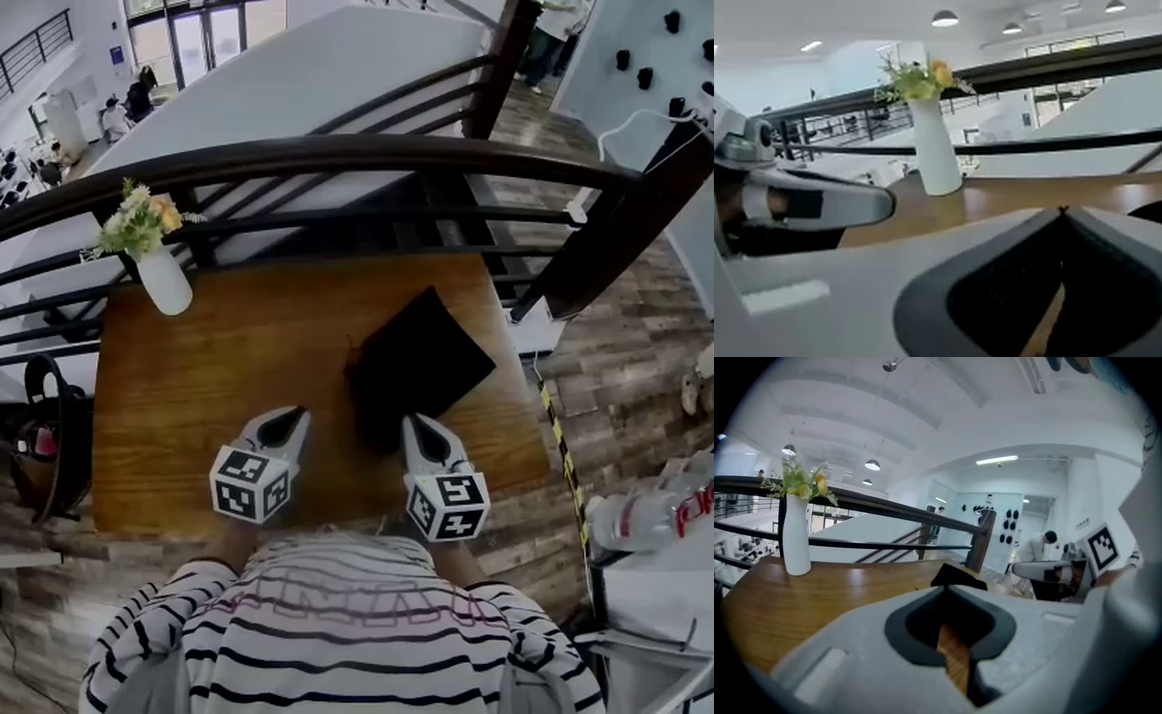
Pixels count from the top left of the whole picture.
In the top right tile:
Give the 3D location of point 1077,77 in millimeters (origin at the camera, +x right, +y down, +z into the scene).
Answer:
(330, -238, 558)

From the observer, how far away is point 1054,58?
566 millimetres

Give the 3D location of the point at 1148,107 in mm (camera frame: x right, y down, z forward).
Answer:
(1514, -441, 1492)

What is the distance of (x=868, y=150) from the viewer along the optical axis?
1318 millimetres

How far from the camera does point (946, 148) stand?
69.3 cm

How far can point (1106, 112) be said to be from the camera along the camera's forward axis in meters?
1.71

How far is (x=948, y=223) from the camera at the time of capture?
584 mm

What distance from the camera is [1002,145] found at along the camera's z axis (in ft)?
2.62

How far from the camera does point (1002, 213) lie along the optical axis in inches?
21.89

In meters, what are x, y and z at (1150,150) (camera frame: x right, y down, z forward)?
(1.504, -0.101, 1.540)

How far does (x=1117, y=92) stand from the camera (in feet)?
5.37

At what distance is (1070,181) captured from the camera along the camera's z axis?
0.57 metres

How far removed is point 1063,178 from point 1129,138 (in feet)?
0.66
